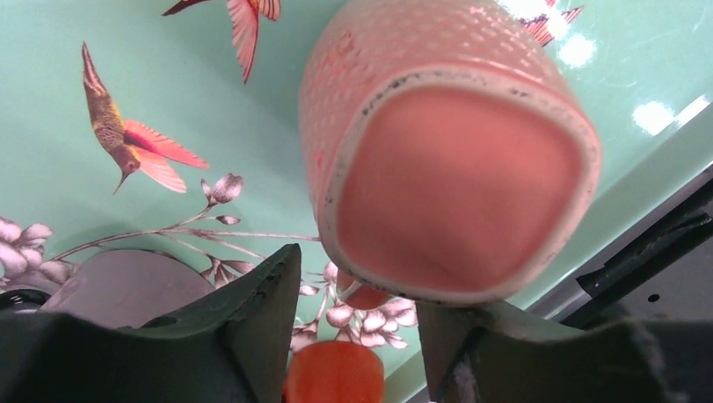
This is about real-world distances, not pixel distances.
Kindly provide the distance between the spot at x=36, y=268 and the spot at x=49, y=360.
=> ~0.24 m
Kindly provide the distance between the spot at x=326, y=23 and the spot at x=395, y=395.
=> ~0.23 m
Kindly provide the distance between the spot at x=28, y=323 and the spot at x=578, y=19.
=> ~0.18 m
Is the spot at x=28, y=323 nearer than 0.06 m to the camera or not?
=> yes
